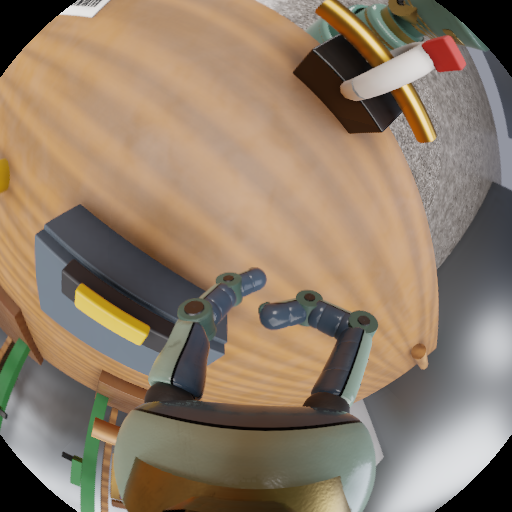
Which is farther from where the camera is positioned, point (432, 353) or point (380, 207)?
point (432, 353)

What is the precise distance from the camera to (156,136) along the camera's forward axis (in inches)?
4.94

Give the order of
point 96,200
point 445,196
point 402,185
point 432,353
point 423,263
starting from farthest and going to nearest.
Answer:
point 432,353, point 445,196, point 423,263, point 402,185, point 96,200

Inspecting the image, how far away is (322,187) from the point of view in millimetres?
167

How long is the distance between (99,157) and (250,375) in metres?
0.448

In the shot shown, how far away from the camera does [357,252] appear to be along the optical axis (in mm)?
212

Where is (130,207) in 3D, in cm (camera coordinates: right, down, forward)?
(-12.5, -4.8, 15.4)

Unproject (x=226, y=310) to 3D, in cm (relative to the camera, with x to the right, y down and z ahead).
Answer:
(-1.1, 2.1, 7.0)

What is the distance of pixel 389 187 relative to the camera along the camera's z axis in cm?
17.0

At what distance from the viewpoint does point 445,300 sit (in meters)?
1.227

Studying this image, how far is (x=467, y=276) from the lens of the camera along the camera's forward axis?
1080mm

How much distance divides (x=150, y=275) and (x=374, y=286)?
0.990ft

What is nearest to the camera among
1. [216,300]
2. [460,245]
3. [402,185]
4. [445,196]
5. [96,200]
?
[216,300]

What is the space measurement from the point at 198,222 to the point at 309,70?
16.8 cm

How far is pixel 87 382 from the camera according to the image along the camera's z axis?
1.412 feet

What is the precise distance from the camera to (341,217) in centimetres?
18.5

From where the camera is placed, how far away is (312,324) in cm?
6.4

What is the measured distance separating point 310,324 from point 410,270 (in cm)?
30.5

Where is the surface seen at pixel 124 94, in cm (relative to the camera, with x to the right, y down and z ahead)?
(-12.1, -14.8, 9.5)

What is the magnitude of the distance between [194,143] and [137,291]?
13.8 centimetres

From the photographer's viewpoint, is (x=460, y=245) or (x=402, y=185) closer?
(x=402, y=185)

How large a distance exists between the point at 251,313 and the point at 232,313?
0.025 metres

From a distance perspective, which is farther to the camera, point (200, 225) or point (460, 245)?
point (460, 245)
